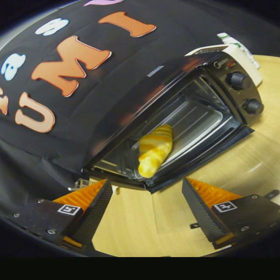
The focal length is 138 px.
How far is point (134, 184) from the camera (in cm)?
30.3
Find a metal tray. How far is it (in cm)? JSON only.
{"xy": [197, 124], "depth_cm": 26.2}
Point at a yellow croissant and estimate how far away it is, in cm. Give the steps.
Location: (155, 149)
Edges: (139, 150), (170, 151)
Apparent size = sqrt((170 - 139)^2 + (151 - 150)^2) = 31 px
Physical size: about 6.6 cm
Depth = focal length * physical size / apparent size = 138 * 6.6 / 31 = 29.4 cm
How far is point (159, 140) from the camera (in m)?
0.28
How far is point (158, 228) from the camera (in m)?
0.25
